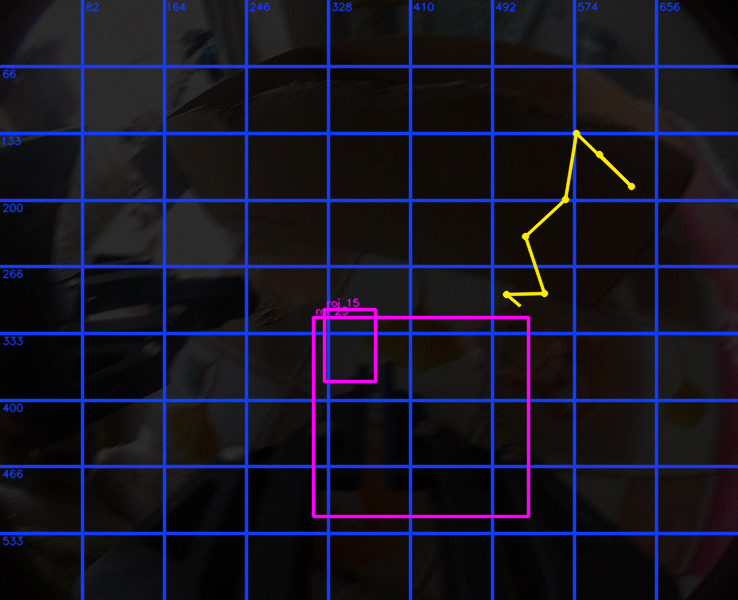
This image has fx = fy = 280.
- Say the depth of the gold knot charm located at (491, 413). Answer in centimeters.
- 12.0 centimetres
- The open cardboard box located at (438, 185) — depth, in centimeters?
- 11.6 centimetres
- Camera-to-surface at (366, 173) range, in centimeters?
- 12.3 centimetres
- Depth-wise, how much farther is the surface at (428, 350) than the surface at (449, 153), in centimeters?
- 4.4 centimetres
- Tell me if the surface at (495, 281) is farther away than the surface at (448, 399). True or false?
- True
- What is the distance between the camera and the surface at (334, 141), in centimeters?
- 11.0 centimetres
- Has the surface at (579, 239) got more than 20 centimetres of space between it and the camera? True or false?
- False
